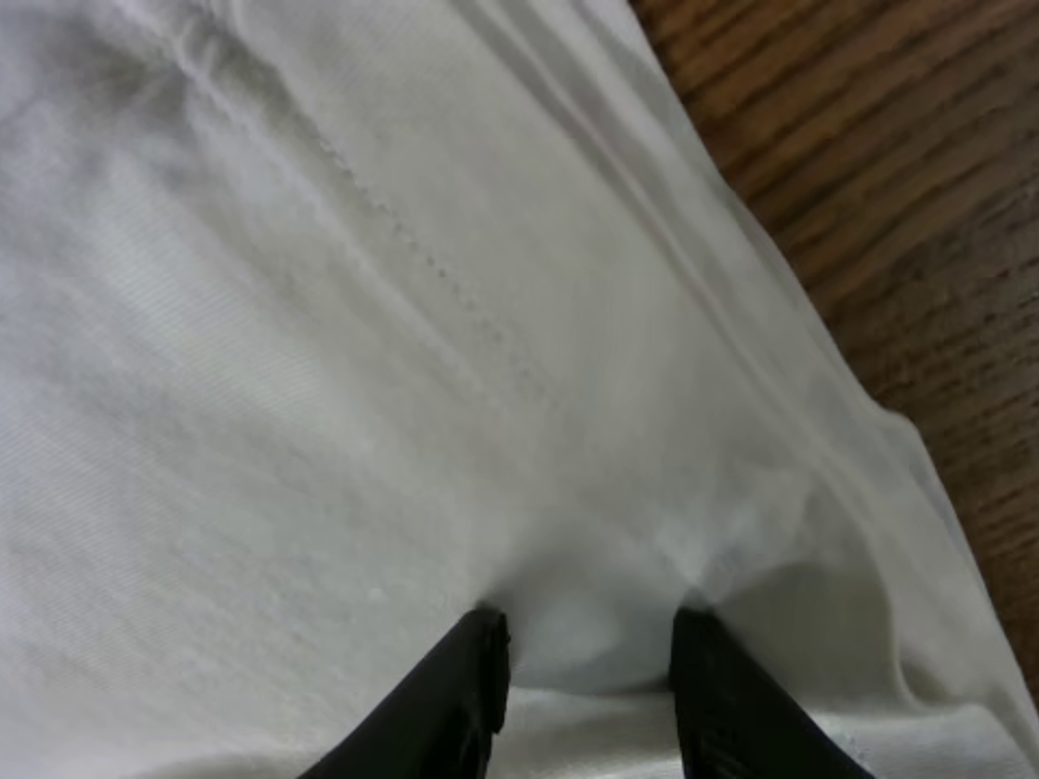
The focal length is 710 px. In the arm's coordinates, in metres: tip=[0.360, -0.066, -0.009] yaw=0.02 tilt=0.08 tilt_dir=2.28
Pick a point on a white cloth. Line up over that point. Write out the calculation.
White cloth: pixel (373, 360)
Going straight down, the gripper lands at: (590, 634)
Gap right in the image ≈ -0.026 m
Gap up in the image ≈ 0.040 m
Image right, in the arm's axes = (cos(yaw), sin(yaw)) = (cos(0.02), sin(0.02)) = (1.000, 0.020)
Image up, in the arm's axes = (-sin(yaw), cos(yaw)) = (-0.020, 1.000)
Move = gap right · image right + gap up · image up = -0.026 · (1.000, 0.020) + 0.040 · (-0.020, 1.000) = (-0.027, 0.039) m
Goal = tip + move = (0.360, -0.066) + (-0.027, 0.039) = (0.333, -0.027) m
Length of the move = √((-0.027)² + 0.039²) = 0.047 m
Lined up to begin with (within 0.02 m)? 0.047 ≥ 0.02, so no
